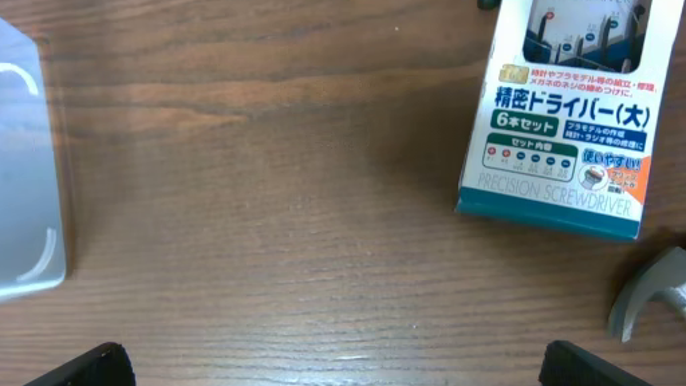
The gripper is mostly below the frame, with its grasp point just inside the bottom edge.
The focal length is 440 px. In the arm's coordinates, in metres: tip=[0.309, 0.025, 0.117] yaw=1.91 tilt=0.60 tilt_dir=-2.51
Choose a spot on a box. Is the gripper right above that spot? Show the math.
Box: pixel (556, 169)
Where the gripper would land: (377, 324)
Error right in the picture ≈ 0.081 m
Error up in the picture ≈ 0.071 m
Picture right, in the arm's axes = (cos(yaw), sin(yaw)) = (cos(1.91), sin(1.91)) = (-0.333, 0.943)
Picture up, in the arm's axes = (-sin(yaw), cos(yaw)) = (-0.943, -0.333)
Move = error right × picture right + error up × picture up = 0.081 × (-0.333, 0.943) + 0.071 × (-0.943, -0.333) = (-0.094, 0.053) m
New position = tip + move = (0.309, 0.025) + (-0.094, 0.053) = (0.215, 0.078) m
Length of the move = √((-0.094)² + 0.053²) = 0.108 m
Lined up (within 0.02 m)? 0.108 ≥ 0.02, so no
